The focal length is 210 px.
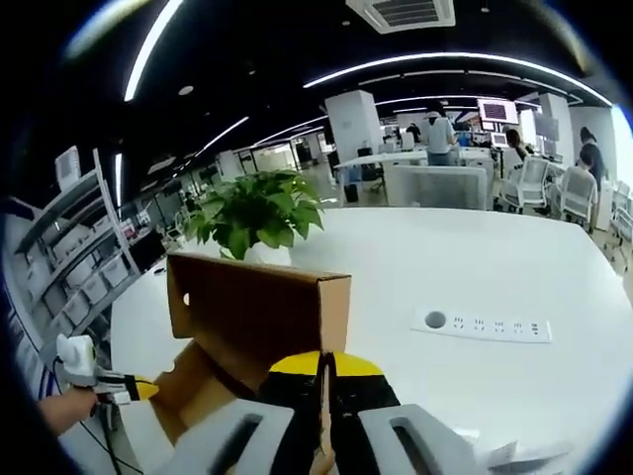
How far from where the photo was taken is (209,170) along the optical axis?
558.5 cm

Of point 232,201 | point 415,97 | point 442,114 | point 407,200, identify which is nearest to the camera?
point 232,201

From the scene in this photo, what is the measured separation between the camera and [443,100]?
4.114 m

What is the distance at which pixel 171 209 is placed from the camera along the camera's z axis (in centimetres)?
494.8

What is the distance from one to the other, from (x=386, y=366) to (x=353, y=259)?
1.112 ft

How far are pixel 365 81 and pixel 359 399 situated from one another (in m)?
5.886

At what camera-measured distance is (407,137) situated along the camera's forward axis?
4196mm

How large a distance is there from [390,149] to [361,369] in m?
4.933

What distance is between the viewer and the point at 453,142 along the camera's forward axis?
6.116ft

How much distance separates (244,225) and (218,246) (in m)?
0.676

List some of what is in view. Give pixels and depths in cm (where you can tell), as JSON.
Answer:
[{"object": "lid", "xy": [258, 307]}, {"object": "white power strip", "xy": [481, 325], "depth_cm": 28.3}]

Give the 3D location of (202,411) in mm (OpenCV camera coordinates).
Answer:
(-223, 279, 244)

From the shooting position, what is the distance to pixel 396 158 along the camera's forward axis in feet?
8.736

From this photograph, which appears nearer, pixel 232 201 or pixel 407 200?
pixel 232 201

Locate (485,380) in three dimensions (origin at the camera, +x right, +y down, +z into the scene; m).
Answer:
(0.232, 0.184, 0.198)

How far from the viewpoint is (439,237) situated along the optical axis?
569 millimetres

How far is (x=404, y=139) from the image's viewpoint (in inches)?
167.55
